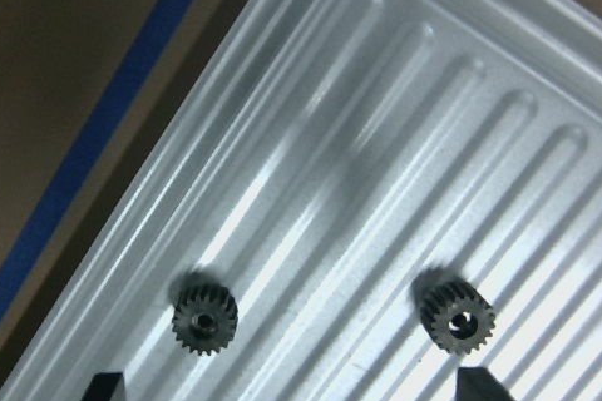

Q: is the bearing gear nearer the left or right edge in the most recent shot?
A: left
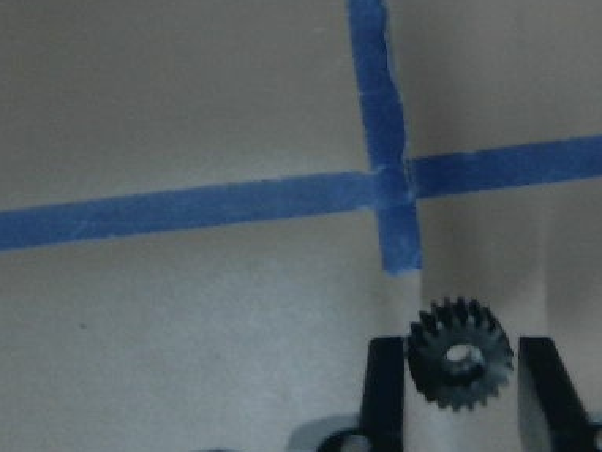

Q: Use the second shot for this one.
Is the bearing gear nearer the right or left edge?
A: right
